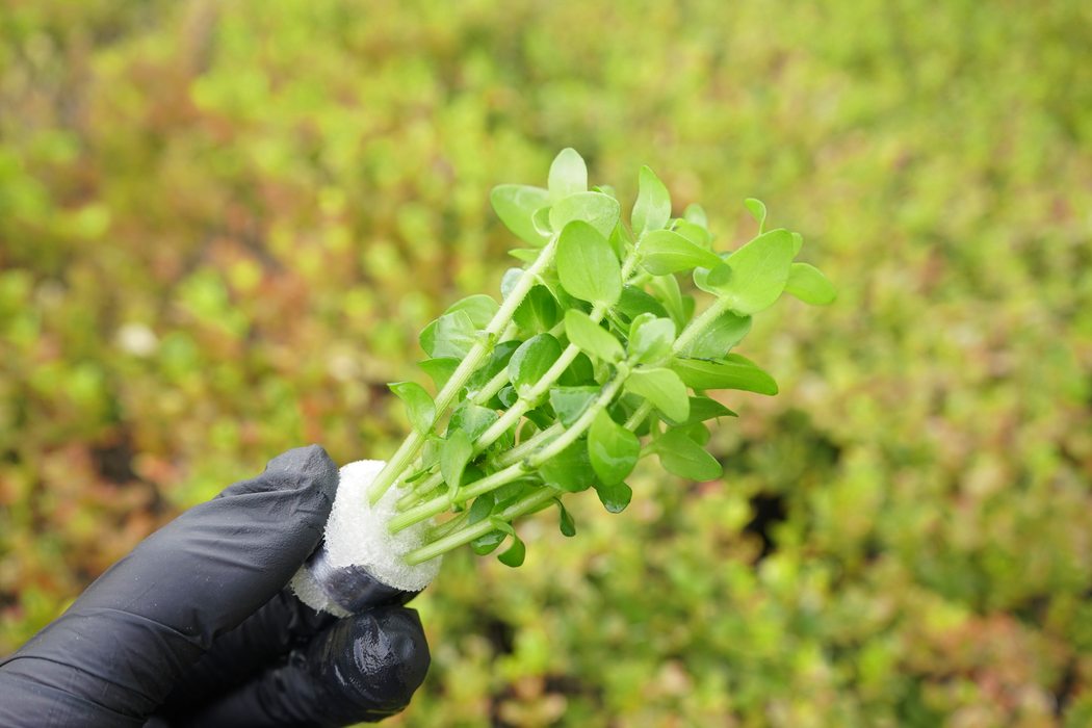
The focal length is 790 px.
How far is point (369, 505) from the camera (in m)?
0.168
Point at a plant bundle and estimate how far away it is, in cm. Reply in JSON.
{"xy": [575, 367], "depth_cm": 15.2}
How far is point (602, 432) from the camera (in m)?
0.136
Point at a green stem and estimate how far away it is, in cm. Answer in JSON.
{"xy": [462, 373], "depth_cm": 15.7}
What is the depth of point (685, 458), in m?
0.156
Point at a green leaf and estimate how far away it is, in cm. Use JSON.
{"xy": [724, 374], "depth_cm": 14.6}
